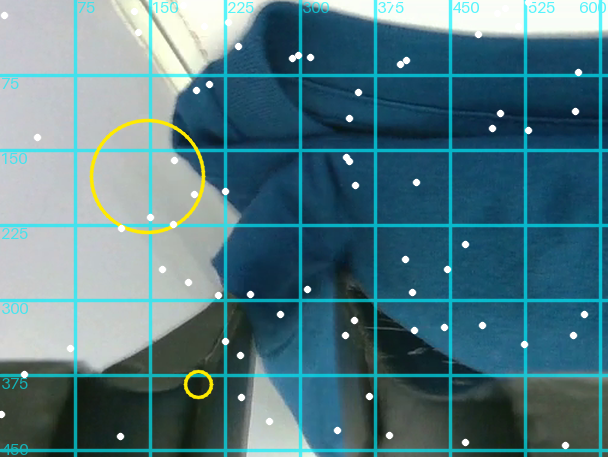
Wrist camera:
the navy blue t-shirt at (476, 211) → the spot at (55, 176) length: 13.6 cm.
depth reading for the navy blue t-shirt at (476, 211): 11.4 cm.
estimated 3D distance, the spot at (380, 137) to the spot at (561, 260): 5.3 cm.
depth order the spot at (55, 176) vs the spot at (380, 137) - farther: The spot at (55, 176).
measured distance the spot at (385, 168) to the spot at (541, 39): 4.2 cm.
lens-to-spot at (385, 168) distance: 11.5 cm.
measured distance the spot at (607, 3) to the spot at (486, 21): 2.1 cm.
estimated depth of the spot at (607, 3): 8.8 cm.
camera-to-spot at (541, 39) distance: 9.4 cm.
